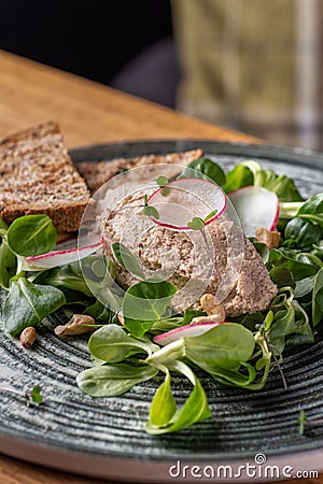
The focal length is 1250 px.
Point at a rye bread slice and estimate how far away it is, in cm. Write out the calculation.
Location: (126, 164)
Opposite edges: (81, 174), (202, 152)
Apparent span = sqrt((202 - 81)^2 + (174 - 152)^2) = 123 px
Real span: about 7.7 cm
Distance from the camera = focal length * real span / apparent span = 1250 * 7.7 / 123 = 78.3 cm
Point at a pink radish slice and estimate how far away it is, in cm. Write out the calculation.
Location: (187, 202)
Opposite edges: (150, 205), (225, 196)
Apparent span = sqrt((225 - 150)^2 + (205 - 196)^2) = 76 px
Real span: about 3.8 cm
Distance from the camera = focal length * real span / apparent span = 1250 * 3.8 / 76 = 62.5 cm
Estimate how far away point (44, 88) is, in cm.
103.7
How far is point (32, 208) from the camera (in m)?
0.70
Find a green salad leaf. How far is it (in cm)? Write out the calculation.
Location: (31, 236)
Opposite edges: (8, 239), (55, 232)
Apparent span = sqrt((55 - 8)^2 + (239 - 232)^2) = 48 px
Real span: about 2.5 cm
Distance from the camera = focal length * real span / apparent span = 1250 * 2.5 / 48 = 65.1 cm
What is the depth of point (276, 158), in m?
0.81
